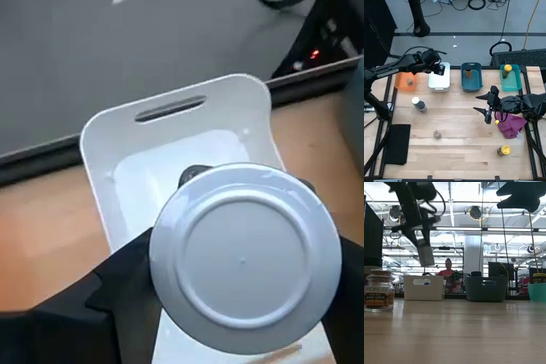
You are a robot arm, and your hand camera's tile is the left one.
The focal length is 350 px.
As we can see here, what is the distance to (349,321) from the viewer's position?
72 millimetres

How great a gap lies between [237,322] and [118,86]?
115.7cm

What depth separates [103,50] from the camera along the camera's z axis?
1.177 m

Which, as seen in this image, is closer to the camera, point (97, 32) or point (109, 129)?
point (109, 129)

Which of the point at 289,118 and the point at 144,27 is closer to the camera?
the point at 289,118

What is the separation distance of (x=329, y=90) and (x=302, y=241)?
11.90 inches

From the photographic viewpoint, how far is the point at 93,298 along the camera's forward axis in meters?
0.063

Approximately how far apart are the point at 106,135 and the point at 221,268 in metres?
0.198

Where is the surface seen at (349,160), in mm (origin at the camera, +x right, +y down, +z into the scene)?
(160, -20, 323)

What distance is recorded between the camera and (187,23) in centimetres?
122.2

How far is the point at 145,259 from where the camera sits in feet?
0.267

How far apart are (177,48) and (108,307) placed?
4.055ft

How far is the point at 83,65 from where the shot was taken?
1.164m

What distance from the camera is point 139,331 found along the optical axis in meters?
0.076

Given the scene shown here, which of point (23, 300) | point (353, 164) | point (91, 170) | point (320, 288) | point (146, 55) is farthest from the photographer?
point (146, 55)

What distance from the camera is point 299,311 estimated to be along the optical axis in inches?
3.01

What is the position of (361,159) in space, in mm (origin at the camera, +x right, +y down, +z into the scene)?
(163, -20, 306)

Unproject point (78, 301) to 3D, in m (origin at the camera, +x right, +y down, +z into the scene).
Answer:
(-0.018, 0.021, 0.062)

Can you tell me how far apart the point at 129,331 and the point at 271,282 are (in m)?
0.032

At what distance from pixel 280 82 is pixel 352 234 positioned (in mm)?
156

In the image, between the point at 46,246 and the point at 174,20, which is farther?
the point at 174,20

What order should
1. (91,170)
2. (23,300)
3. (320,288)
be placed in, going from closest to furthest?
(320,288), (91,170), (23,300)

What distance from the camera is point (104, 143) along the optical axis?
0.264 meters
